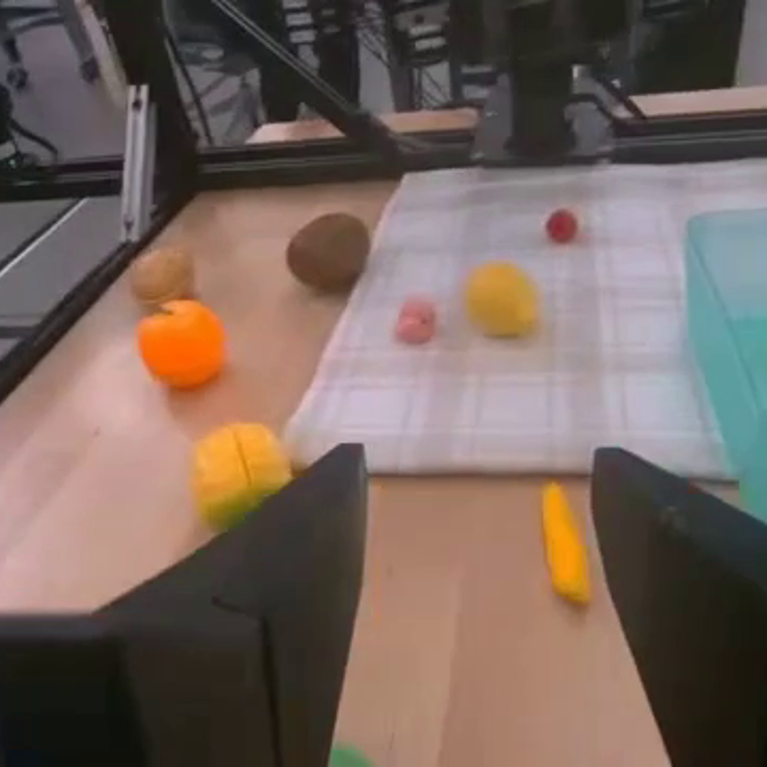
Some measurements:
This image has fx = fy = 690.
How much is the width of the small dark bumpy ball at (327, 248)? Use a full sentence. The small dark bumpy ball at (327, 248) is roughly 5.7 cm across.
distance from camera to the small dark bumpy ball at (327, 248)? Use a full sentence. The camera's distance to the small dark bumpy ball at (327, 248) comes out to 49.7 cm.
